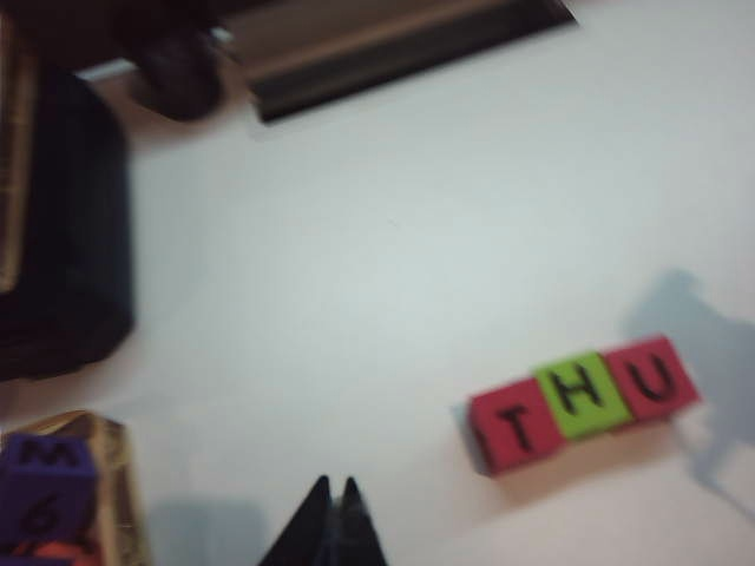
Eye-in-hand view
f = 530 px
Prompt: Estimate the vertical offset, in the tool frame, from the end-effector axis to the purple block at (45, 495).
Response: 20.8 centimetres down

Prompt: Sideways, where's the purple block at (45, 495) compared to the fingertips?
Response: 21.4 centimetres left

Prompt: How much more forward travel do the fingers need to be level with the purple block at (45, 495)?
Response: about 17.0 centimetres

